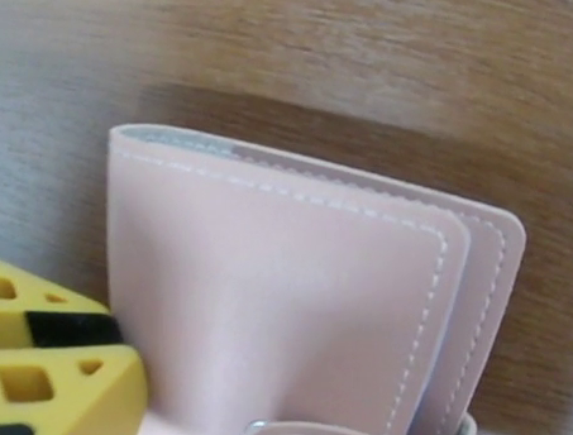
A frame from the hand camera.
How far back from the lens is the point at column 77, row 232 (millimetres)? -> Depth: 127 millimetres.
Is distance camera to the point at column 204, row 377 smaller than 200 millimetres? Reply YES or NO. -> YES
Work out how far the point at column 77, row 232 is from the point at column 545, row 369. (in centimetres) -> Around 11.2 centimetres.
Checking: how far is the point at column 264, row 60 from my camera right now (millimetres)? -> 98 millimetres, roughly.
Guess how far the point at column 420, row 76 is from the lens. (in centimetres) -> Maybe 8.9 centimetres.
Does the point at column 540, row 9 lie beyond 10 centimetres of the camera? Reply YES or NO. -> NO
